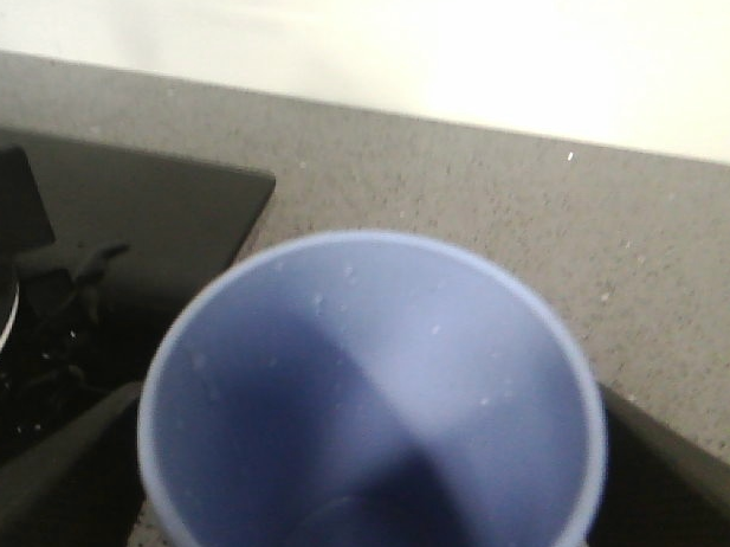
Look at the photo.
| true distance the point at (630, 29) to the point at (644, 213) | 10.8 centimetres |
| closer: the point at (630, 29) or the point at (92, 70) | the point at (630, 29) |
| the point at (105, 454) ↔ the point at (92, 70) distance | 38.5 centimetres |
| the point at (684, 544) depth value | 8.6 centimetres |
